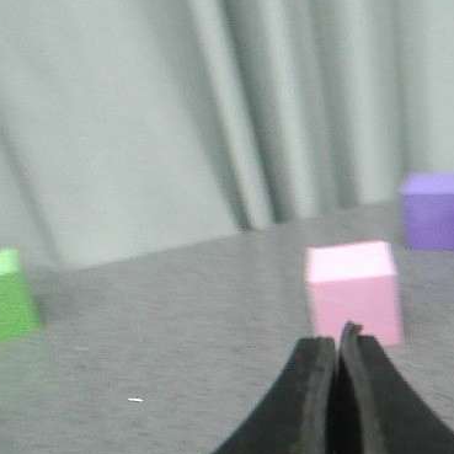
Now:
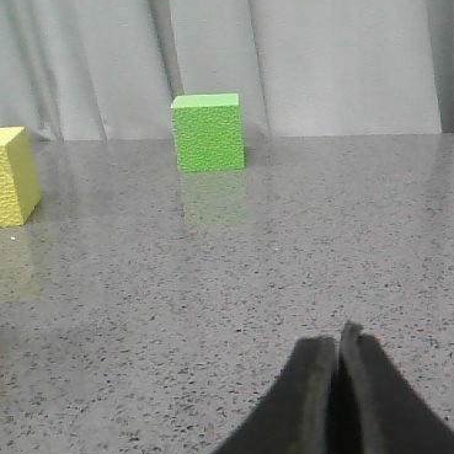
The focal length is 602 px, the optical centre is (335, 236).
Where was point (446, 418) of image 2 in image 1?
out of view
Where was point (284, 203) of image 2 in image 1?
[86, 374]
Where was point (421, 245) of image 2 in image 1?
[230, 402]
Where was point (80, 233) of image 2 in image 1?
out of view
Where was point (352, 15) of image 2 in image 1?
[122, 141]
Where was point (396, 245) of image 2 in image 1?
[207, 409]
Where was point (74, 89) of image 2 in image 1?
out of view
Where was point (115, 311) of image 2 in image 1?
out of view
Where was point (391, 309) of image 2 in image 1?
out of view
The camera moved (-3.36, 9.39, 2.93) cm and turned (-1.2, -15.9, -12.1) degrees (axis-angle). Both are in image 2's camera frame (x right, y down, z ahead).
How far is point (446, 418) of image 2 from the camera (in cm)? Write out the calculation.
In image 1: out of view, so can't triangulate
Depth by eye ~ 23.8 cm
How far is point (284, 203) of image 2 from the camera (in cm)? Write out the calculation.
In image 1: (86, 374)
Lens distortion: small
Corrected for the turn = (86, 374) rotated by (1.2, 15.9, 12.1) degrees = (245, 317)
Shift in y = 317 - 203 = 114 px
Pixels from centre = 317 - 236 = 81 px
Depth = (focal length * move down - pixels from centre * move ahead) / shift = (602 * 9.39 - 81 * 2.93) / 114 = (5652.78 - 237.33) / 114 = 5415.45 / 114 = 47.5 cm
